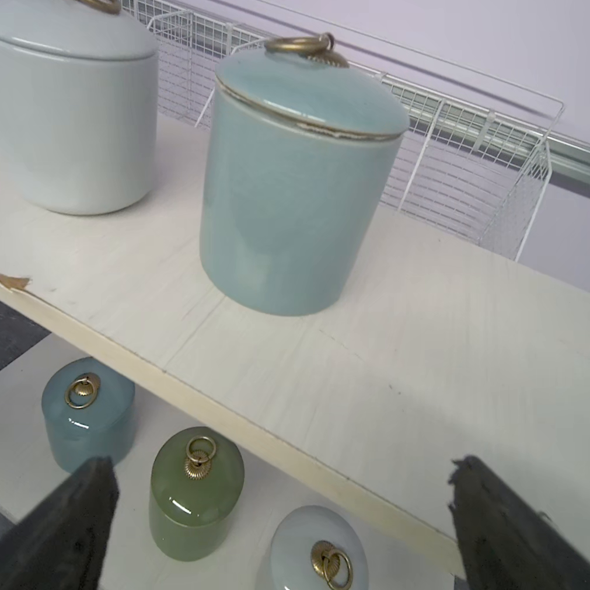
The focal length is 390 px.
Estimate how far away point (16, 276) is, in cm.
16.4
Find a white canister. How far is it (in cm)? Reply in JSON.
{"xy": [67, 54], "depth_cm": 15.6}
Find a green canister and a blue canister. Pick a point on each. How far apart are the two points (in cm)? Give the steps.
Green canister: at (199, 465), depth ≈ 31.4 cm
Blue canister: at (308, 125), depth ≈ 13.5 cm
Difference across the image ≈ 20.9 cm
Depth difference = 31.4 − 13.5 = 17.9 cm
Straight-line distance = √(difference across the image² + depth difference²) = √(20.9² + 17.9²) = 27.5 cm
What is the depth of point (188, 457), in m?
0.316
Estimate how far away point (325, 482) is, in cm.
13.0
